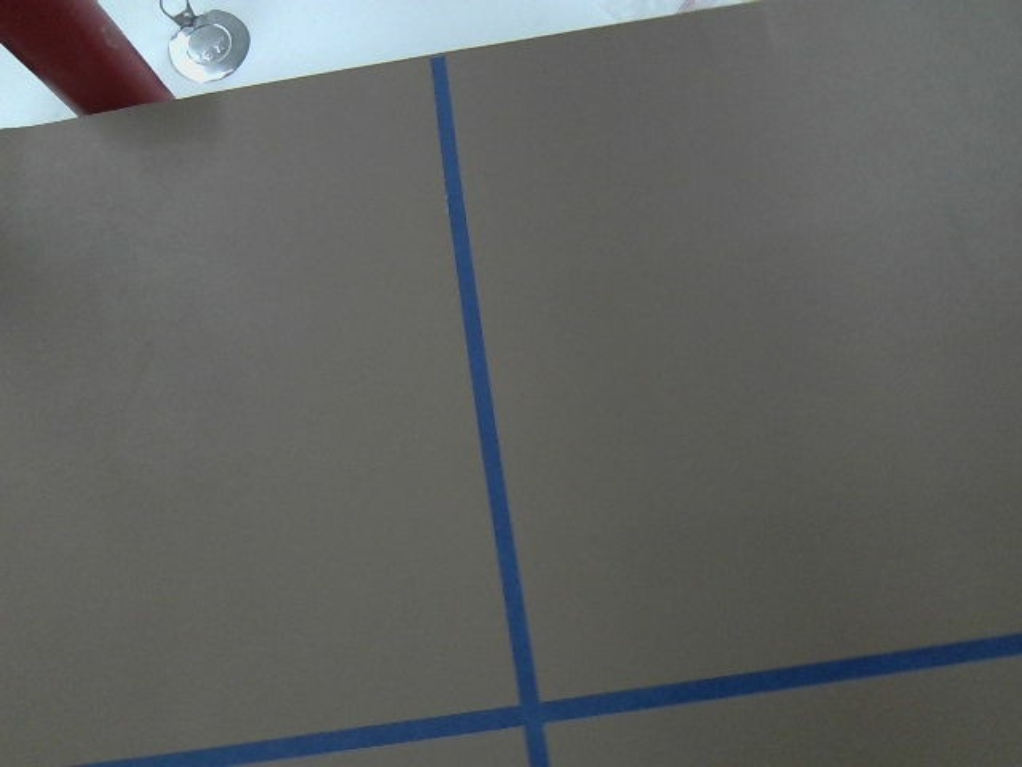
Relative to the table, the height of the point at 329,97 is 0 millimetres.
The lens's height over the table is 397 millimetres.
